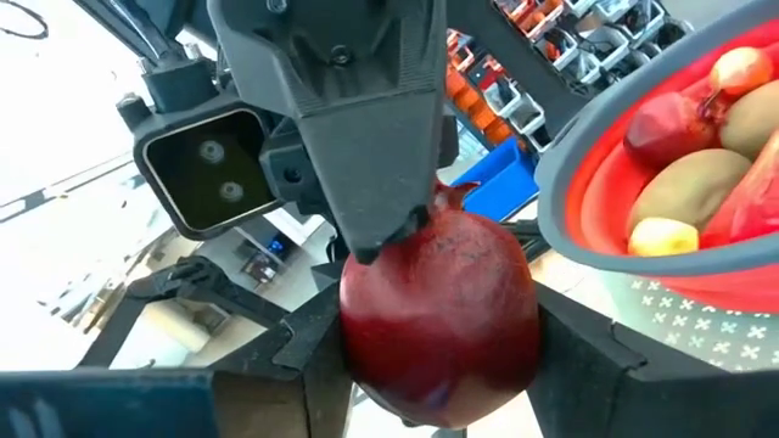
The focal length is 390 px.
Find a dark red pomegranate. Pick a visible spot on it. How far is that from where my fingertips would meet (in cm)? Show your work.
Where the fingertips would meet: pixel (429, 288), depth ≈ 10.9 cm
Dark red pomegranate: pixel (440, 305), depth ≈ 6.5 cm
Ahead = object depth - fingertip depth = 6.5 - 10.9 = -4.4 cm
Right of the fingertips ≈ -0.2 cm
Down from the fingertips ≈ -0.5 cm
Distance = √(ahead² + right² + down²) = √((-4.4)² + (-0.2)² + (-0.5)²) = 4.4 cm
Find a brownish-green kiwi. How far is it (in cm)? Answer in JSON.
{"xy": [683, 196], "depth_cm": 20.3}
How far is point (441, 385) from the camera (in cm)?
6.7
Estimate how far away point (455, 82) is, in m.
2.456
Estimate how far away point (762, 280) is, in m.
0.151
